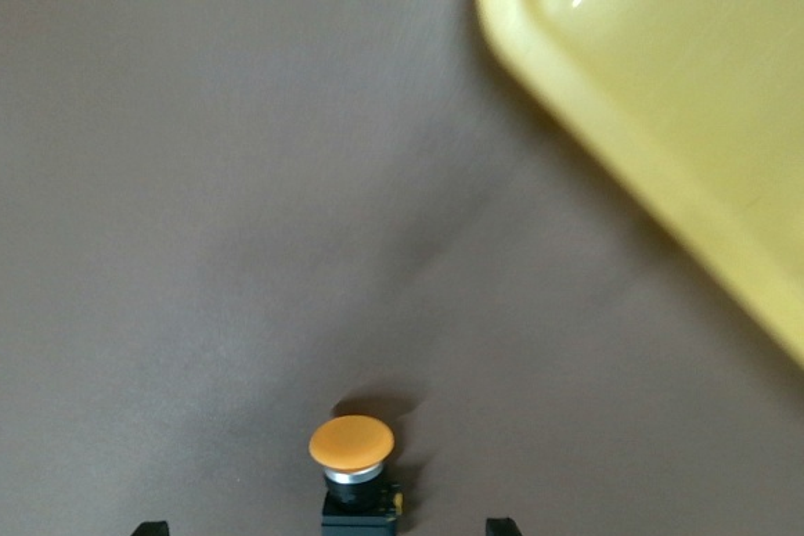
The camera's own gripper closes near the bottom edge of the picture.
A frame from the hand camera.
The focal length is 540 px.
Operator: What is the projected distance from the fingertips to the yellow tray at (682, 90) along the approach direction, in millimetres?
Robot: 58
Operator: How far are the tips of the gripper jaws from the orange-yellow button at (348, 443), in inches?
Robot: 3.3
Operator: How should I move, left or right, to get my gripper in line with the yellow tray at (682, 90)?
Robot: right
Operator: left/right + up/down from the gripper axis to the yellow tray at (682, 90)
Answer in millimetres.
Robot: right 134 and up 148
